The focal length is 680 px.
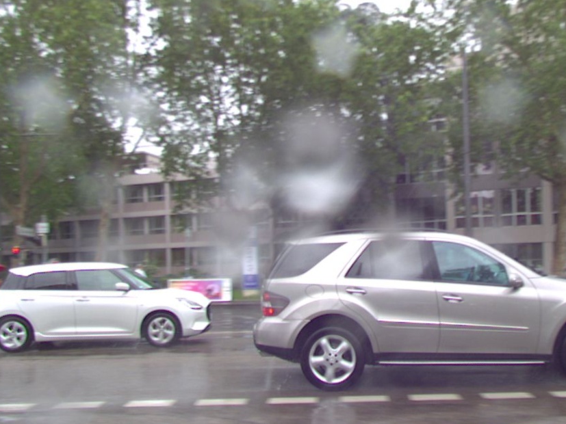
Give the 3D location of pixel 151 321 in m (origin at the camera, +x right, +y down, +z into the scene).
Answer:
(-2.23, 1.84, 11.89)

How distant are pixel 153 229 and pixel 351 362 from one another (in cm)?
6174

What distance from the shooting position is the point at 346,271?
755 cm

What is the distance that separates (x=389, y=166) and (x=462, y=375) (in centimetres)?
3861

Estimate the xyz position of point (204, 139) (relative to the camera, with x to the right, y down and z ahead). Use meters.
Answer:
(-4.65, -4.25, 42.42)

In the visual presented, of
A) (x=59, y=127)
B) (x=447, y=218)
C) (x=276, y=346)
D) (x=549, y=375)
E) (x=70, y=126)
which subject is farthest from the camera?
(x=447, y=218)

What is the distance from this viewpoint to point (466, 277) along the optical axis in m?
7.32

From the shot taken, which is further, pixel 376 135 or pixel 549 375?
pixel 376 135

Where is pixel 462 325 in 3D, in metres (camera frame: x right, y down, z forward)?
(1.98, 1.21, 7.28)

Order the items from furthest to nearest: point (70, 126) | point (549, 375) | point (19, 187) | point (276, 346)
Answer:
1. point (19, 187)
2. point (70, 126)
3. point (276, 346)
4. point (549, 375)

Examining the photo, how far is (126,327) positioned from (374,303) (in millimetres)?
5796

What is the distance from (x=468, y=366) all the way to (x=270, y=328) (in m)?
2.25

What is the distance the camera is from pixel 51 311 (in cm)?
1187

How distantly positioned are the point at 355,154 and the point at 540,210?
1564 centimetres

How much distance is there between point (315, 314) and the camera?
7.48m

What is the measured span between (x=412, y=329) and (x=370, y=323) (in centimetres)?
46

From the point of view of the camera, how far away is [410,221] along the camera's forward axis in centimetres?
5562

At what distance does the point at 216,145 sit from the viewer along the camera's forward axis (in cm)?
4188

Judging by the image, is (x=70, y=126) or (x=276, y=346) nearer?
(x=276, y=346)

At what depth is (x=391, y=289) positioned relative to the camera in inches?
294

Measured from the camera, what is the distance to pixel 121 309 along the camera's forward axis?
467 inches

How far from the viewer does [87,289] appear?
465 inches
